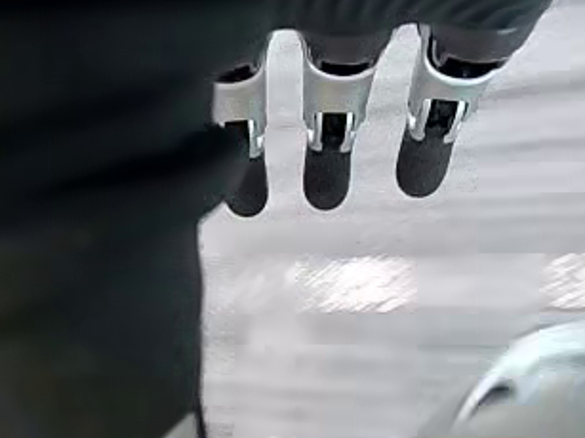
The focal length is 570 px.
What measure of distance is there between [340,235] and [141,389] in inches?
23.01

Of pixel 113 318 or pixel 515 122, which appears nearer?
pixel 113 318

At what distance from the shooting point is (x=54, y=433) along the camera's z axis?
5.9 cm

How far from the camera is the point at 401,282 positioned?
60.0 cm

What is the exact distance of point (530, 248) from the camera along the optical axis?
571 millimetres

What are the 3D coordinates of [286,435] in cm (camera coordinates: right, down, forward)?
(-0.6, 22.4, 58.2)

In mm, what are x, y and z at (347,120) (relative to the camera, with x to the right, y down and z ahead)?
(16, -28, 164)

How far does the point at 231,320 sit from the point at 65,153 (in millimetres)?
616

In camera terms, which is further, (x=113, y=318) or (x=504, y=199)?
(x=504, y=199)

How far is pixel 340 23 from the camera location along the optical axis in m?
0.090

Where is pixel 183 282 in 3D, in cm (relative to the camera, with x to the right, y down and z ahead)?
(-1.2, 0.7, 6.4)

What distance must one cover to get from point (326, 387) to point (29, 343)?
0.560 meters

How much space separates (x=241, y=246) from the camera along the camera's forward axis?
0.683 m

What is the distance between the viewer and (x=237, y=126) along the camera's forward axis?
143 mm

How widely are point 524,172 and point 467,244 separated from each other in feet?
0.317

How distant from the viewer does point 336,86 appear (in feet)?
0.483

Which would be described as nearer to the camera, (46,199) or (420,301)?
(46,199)

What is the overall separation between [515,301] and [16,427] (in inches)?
22.03

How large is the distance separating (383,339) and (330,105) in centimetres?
46.3

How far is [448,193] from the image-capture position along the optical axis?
61.9cm

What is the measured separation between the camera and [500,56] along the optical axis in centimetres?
12.4
